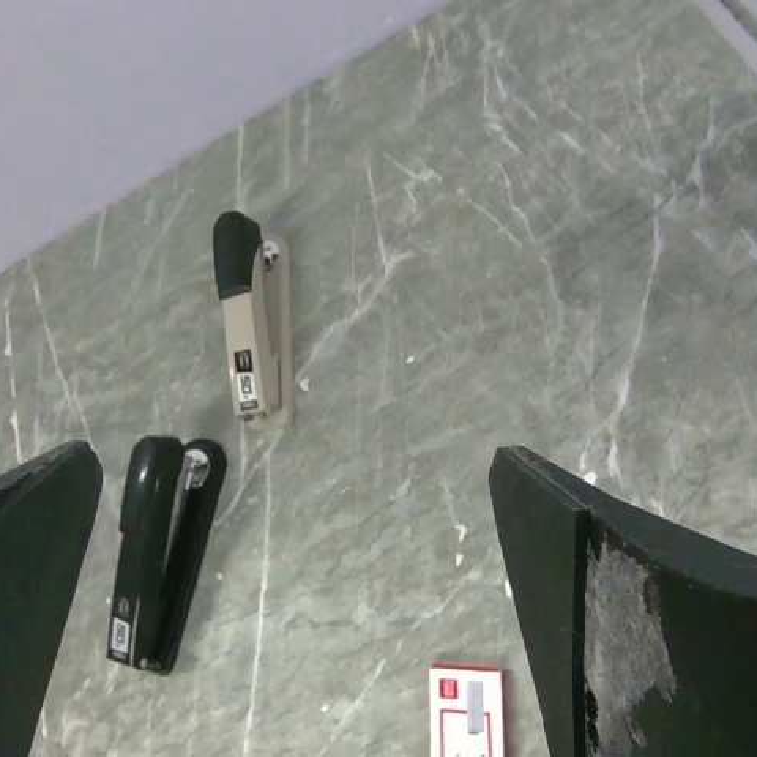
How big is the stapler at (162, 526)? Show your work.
True span ≈ 14.0 cm
Opposite edges: (128, 664), (183, 445)
Span in pixels = √((183 − 128)² + (664 − 445)²) = 226 px
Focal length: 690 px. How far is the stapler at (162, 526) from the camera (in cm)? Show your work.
Depth = focal length × true span / span in pixels = 690 × 14.0 / 226 = 42.7 cm
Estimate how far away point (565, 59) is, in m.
0.476
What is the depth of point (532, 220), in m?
0.447
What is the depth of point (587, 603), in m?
0.096
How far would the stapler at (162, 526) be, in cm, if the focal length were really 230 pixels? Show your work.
Depth = focal length × true span / span in pixels = 230 × 14.0 / 226 = 14.2 cm
